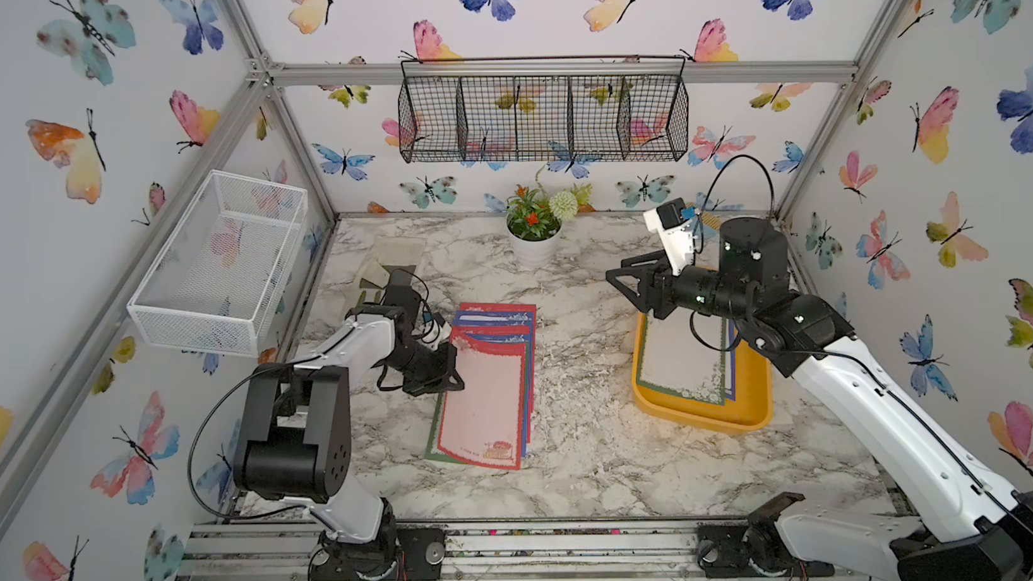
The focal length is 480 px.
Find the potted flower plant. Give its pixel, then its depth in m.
(535, 218), 1.012 m
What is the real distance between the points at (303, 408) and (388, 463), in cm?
39.8
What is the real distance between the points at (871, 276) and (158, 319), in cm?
120.7
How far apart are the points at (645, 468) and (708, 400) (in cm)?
18.4
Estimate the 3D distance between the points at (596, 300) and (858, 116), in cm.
66.4
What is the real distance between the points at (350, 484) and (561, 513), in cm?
37.7
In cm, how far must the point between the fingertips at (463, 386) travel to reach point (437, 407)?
6.6
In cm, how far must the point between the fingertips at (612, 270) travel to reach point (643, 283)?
8.2
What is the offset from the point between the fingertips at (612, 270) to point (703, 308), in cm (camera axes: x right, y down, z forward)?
9.8, 4.5, -9.5
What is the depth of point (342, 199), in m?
1.235
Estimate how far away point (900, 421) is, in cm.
43.7
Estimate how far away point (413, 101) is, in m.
0.982
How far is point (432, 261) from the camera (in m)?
1.141
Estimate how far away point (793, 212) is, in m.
1.225
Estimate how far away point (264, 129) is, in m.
1.000
